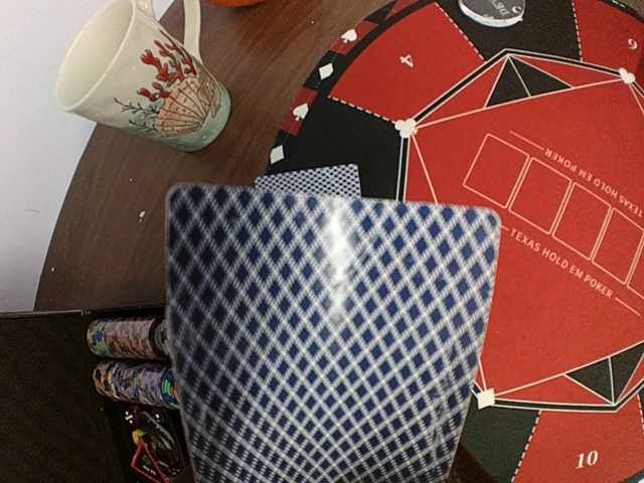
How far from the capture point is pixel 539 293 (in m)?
0.203

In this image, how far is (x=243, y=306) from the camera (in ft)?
0.174

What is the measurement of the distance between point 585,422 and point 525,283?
0.404ft

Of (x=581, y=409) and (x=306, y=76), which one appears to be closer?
(x=581, y=409)

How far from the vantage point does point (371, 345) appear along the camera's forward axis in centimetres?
5.5

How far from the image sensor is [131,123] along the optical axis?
0.681 ft

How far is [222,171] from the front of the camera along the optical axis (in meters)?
0.283

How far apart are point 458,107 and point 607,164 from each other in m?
0.125

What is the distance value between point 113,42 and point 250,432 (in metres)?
0.289

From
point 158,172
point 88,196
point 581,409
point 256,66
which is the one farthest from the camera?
point 88,196

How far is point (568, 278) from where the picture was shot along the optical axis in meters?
0.198

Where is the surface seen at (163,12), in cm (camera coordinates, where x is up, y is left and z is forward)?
(32.1, 22.6, 33.9)

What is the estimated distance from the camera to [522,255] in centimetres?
20.9

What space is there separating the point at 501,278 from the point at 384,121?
143mm

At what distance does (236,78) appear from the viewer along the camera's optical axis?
0.946 feet

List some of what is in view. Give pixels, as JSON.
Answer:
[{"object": "open black case", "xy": [45, 403]}]

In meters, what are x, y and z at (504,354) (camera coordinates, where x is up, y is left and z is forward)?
(-0.072, -0.120, 0.207)
